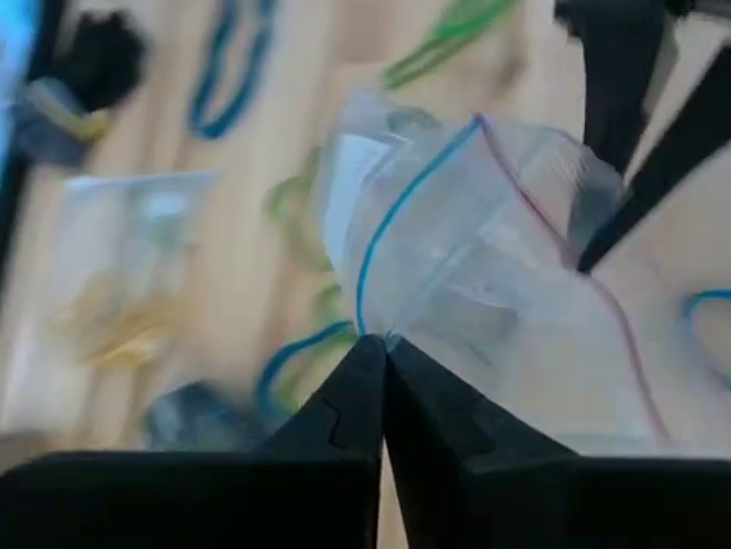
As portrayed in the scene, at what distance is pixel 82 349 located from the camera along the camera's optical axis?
15.59 inches

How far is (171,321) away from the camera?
36.7 centimetres

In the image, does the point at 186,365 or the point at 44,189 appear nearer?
the point at 186,365

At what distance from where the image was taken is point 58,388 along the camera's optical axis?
0.40 metres

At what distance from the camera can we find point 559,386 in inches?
10.44

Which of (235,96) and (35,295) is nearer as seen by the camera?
(235,96)

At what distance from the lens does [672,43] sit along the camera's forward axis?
0.460ft

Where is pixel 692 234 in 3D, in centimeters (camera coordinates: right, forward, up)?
(16.3, 25.9, 2.0)

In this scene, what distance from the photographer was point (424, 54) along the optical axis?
0.33m

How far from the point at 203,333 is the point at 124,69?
247 mm

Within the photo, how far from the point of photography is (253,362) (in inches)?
13.19

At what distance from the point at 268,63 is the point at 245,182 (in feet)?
0.31

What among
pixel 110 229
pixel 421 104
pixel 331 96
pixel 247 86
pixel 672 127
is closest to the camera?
pixel 672 127

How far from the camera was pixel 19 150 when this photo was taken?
1.387 feet

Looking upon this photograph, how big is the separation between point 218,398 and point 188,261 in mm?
120

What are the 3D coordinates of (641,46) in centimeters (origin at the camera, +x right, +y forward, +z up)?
(7.3, 13.6, 6.0)

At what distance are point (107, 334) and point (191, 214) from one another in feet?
0.40

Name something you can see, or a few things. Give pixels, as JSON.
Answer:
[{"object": "blue strip", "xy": [360, 305]}, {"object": "clear zip bag", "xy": [491, 229]}]
